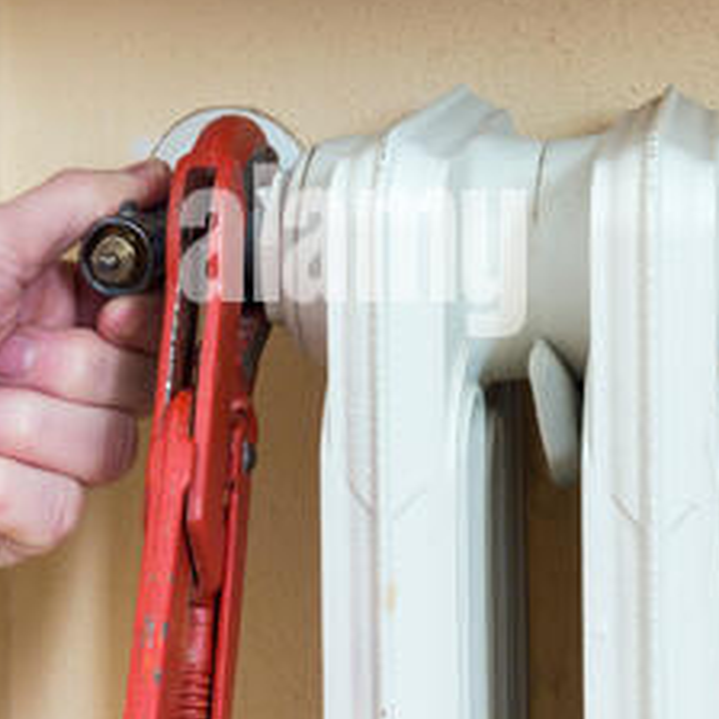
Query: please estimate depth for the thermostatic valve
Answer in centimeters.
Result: 90.9 cm
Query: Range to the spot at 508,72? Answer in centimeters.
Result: 105.9 cm
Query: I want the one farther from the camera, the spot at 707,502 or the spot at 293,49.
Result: The spot at 293,49
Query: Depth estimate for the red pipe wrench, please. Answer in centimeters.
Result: 85.7 cm
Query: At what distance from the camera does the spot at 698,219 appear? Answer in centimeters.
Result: 80.9 cm
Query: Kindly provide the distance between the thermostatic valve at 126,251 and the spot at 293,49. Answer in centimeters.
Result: 20.9 cm
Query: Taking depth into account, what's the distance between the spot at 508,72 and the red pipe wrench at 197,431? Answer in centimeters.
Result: 29.7 cm
